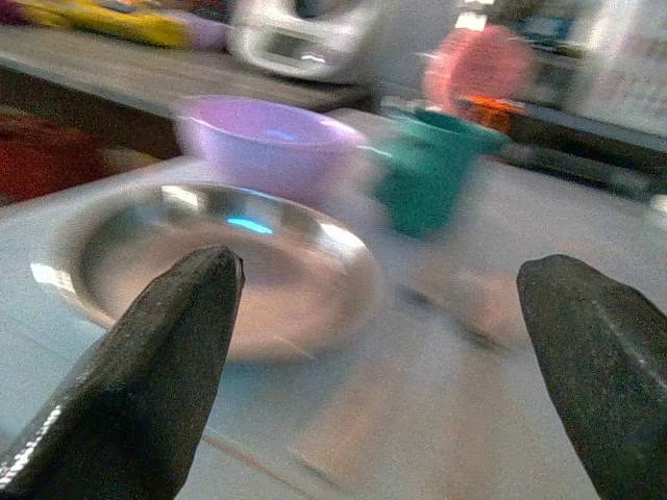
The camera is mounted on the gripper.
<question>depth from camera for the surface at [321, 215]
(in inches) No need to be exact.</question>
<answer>12 inches.</answer>
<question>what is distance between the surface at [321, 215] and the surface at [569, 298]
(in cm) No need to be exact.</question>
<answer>22 centimetres.</answer>
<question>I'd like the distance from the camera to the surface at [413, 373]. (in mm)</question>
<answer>220 millimetres.</answer>
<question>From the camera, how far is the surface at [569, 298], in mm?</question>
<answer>79 millimetres.</answer>
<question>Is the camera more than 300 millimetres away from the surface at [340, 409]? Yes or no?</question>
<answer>No.</answer>
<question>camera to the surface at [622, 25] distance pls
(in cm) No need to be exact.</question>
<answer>64 centimetres.</answer>
